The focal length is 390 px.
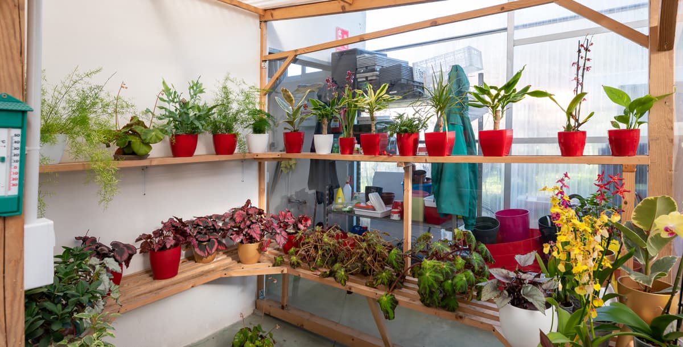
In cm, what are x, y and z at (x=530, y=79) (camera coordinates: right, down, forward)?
(108, -54, 224)

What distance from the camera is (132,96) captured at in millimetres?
2529

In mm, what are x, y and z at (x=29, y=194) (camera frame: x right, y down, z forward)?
(-861, 57, 1084)

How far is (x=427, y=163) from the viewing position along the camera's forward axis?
2.53 metres

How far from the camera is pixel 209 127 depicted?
2.84 metres

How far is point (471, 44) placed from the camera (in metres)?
2.42

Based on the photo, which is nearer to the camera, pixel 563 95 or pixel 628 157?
pixel 628 157

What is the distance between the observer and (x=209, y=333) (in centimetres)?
308

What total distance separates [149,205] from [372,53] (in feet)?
6.15

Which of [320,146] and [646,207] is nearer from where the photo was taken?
[646,207]

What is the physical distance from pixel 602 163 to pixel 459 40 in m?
1.10

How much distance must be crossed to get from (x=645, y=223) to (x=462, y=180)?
122 cm

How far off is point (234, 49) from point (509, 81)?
2105mm

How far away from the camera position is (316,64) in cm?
312

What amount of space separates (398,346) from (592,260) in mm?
1867

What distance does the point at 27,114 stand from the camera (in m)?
1.07

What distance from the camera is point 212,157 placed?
8.90 ft

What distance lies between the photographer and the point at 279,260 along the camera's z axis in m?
2.79

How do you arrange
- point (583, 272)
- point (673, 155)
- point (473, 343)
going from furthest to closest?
point (473, 343) → point (673, 155) → point (583, 272)

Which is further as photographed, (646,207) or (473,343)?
(473,343)

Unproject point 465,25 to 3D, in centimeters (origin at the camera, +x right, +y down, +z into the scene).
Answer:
(77, -92, 243)

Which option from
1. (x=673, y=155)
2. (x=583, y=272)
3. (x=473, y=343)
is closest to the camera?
(x=583, y=272)

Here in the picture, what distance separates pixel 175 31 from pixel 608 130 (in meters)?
2.69
